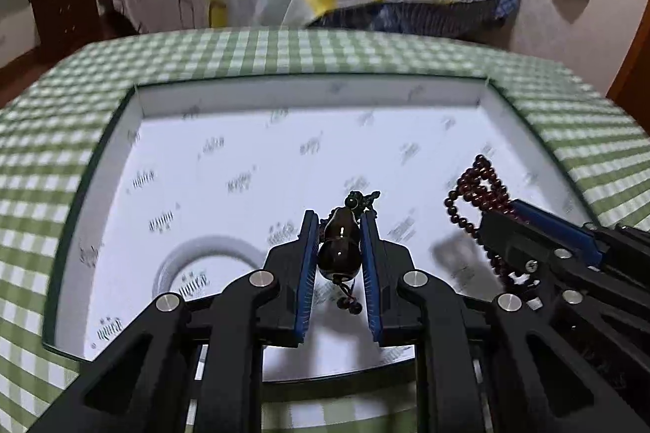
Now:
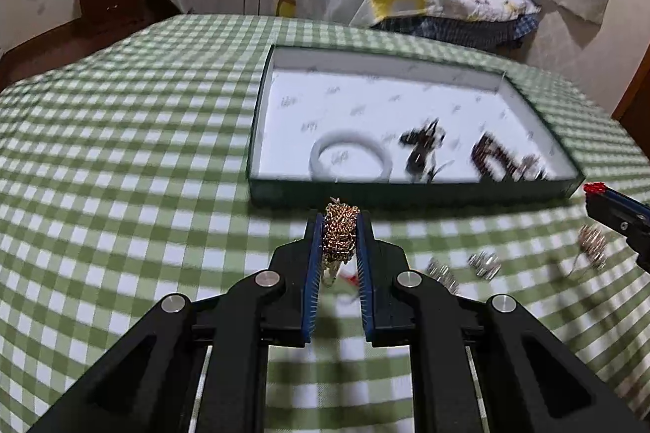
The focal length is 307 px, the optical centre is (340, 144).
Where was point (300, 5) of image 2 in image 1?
[230, 8]
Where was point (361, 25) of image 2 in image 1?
[294, 25]
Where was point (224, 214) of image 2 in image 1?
[60, 363]
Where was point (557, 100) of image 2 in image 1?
[559, 101]
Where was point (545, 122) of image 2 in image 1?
[554, 158]
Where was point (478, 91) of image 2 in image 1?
[449, 108]
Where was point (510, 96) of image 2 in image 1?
[498, 112]
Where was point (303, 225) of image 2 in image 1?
hidden
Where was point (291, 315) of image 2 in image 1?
on the gripper
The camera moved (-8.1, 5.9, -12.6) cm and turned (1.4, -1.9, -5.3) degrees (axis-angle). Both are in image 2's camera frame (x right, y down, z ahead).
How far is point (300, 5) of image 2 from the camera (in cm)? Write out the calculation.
In image 1: (230, 8)
Lens distortion: too large to triangulate
Depth by eye ≈ 68.1 cm
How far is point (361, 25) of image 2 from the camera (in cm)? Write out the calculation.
In image 1: (294, 25)
Lens distortion: too large to triangulate
Depth by eye ≈ 57.9 cm
